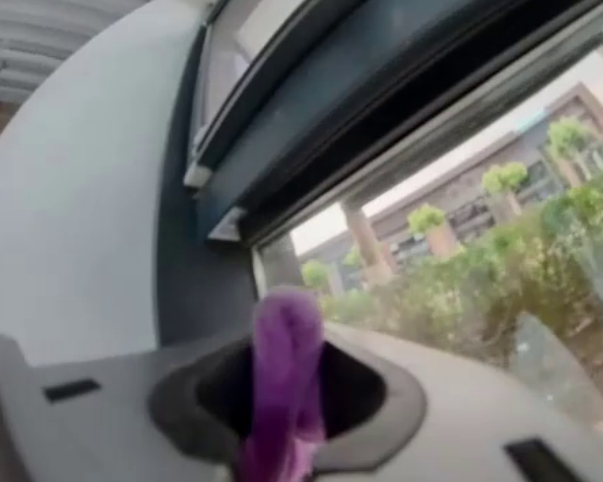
**What's the camera's distance to the surface at (241, 181) (inches)?**
~6.0in.

**What's the camera's distance to the surface at (402, 81) (inches)?**
~3.6in.

**What's the camera's distance to the surface at (368, 52) (inches)?**
~3.0in.

**What's the camera's distance to the surface at (226, 323) (inches)?**
~8.3in.

**What's the camera's distance to the surface at (198, 185) (inches)?**
~8.3in.

